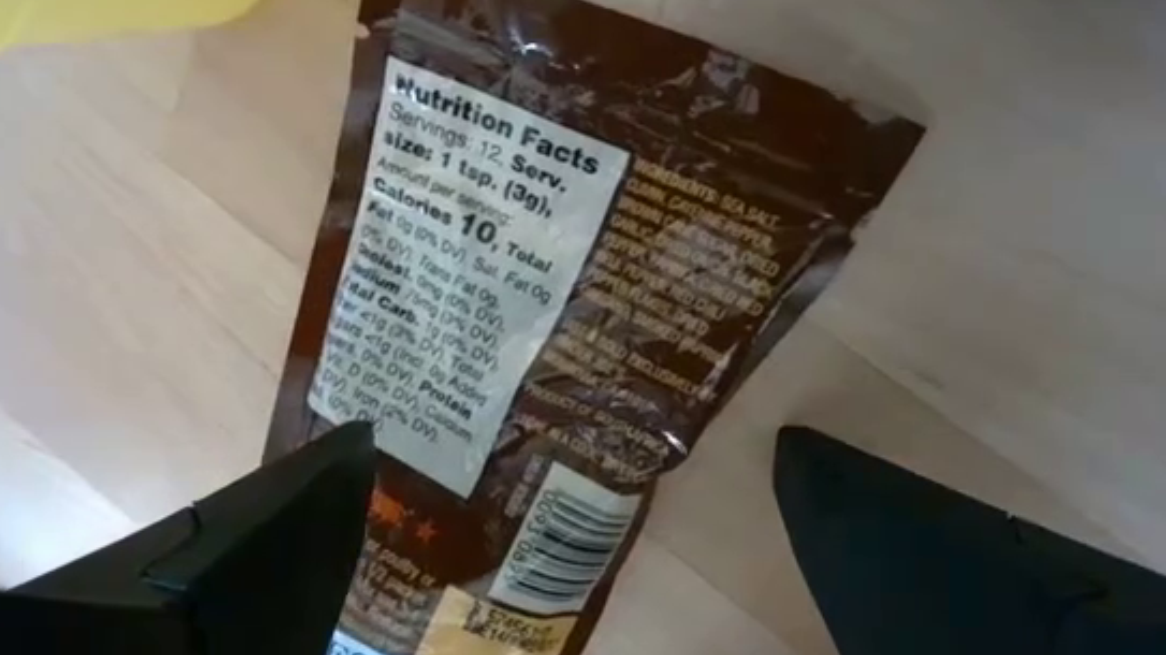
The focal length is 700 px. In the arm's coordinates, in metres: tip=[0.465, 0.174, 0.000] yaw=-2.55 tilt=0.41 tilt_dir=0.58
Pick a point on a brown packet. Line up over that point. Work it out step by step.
Brown packet: at (604, 187)
Going straight down, the gripper lands at: (573, 453)
Gap right in the image ≈ 0.002 m
Gap up in the image ≈ 0.041 m
Image right, in the arm's axes = (cos(yaw), sin(yaw)) = (cos(-2.55), sin(-2.55)) = (-0.830, -0.558)
Image up, in the arm's axes = (-sin(yaw), cos(yaw)) = (0.558, -0.830)
Move = gap right · image right + gap up · image up = 0.002 · (-0.830, -0.558) + 0.041 · (0.558, -0.830) = (0.021, -0.035) m
Target = tip + move = (0.465, 0.174) + (0.021, -0.035) = (0.486, 0.139) m
Length of the move = √(0.021² + (-0.035)²) = 0.041 m
Already lined up (within 0.02 m)? 0.041 ≥ 0.02, so no
